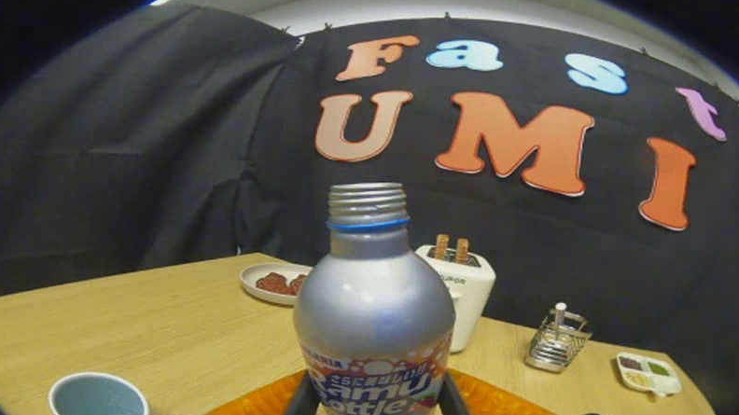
> Check: the bottle at (373, 331) nearer than 7 centimetres to camera? (yes/no)
No
> Could you tell me how far apart the worktop at (166, 324) and the spot at (219, 63) really are? A rough figure will do.
Roughly 87 centimetres
> Depth to the worktop at (166, 324), please. A rough figure will do.
Roughly 32 centimetres
